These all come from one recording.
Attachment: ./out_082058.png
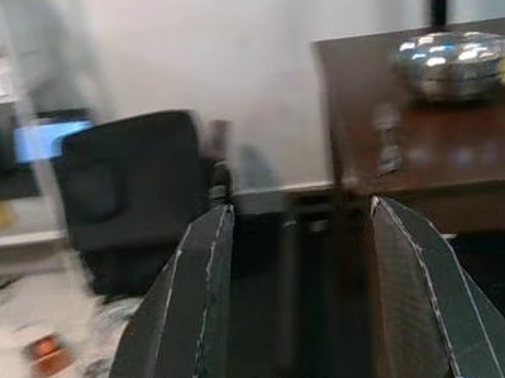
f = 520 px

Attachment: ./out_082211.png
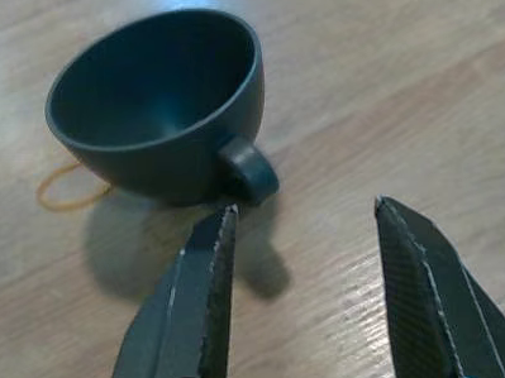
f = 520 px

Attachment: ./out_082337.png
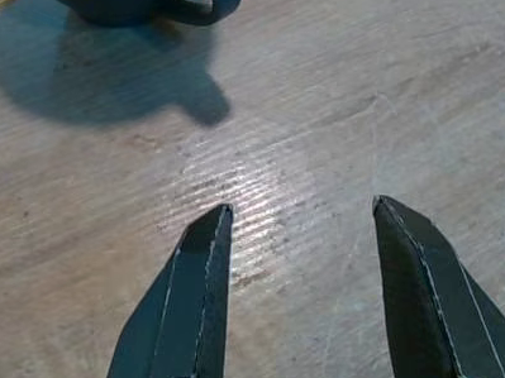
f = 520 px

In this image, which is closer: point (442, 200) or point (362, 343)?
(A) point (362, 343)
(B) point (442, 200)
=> A
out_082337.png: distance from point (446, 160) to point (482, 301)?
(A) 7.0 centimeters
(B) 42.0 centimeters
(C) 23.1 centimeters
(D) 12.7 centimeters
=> D
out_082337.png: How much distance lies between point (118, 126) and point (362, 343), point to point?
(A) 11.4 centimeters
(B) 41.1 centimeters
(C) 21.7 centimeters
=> A
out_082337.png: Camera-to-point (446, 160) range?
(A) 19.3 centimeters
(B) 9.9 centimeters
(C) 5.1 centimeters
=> A
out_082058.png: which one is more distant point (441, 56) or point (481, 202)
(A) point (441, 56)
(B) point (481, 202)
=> A
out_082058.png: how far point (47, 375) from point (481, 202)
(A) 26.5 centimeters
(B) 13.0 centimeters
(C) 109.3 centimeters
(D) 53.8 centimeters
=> C
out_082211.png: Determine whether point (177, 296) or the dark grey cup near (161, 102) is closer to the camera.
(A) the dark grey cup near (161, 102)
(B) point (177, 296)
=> B
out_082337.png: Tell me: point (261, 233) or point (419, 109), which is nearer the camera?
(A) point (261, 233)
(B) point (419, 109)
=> A
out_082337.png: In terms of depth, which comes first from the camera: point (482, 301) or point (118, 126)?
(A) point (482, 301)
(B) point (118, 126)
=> A
